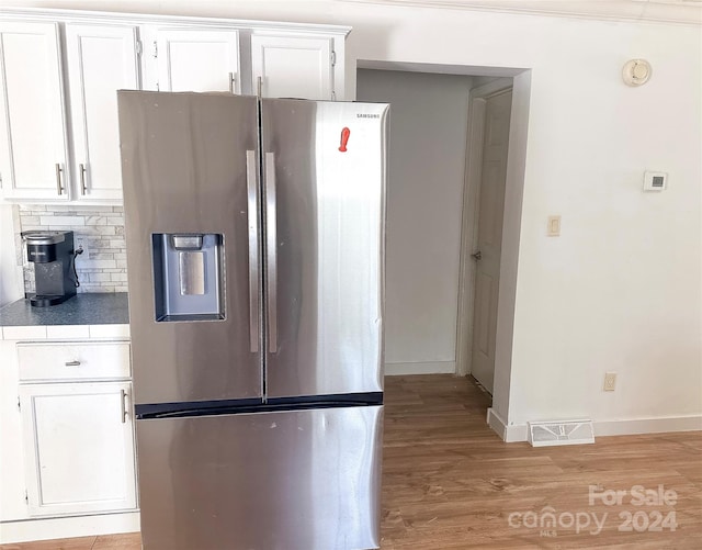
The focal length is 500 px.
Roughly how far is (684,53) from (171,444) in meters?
3.28

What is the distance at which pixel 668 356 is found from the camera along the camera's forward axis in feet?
10.3

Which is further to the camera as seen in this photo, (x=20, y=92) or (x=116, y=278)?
(x=116, y=278)

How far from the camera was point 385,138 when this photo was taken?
1.80 m

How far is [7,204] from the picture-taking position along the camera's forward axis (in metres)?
2.45

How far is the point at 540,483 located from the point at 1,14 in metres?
3.26

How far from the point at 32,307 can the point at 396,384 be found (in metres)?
2.50

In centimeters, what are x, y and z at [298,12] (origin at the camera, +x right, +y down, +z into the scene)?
(-26, -129, 247)

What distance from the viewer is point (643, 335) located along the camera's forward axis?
3072 millimetres

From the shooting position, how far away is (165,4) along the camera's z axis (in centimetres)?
237

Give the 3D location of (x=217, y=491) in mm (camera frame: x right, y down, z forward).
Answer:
(-501, 812, 1891)

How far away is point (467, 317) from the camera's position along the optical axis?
4.05m

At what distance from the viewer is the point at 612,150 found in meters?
2.84

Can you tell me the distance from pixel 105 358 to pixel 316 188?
1.12 m

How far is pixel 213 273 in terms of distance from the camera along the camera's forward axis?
6.06 ft

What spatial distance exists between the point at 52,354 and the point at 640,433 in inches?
130

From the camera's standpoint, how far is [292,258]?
180 cm

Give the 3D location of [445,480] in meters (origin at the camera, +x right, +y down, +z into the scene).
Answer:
(0.50, 1.08, 2.64)

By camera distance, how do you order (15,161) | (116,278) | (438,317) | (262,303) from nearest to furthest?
(262,303) → (15,161) → (116,278) → (438,317)

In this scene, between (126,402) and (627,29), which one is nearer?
(126,402)

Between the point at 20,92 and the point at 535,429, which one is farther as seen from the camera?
the point at 535,429

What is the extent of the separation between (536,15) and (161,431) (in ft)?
8.82

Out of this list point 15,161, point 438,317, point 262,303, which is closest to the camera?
point 262,303
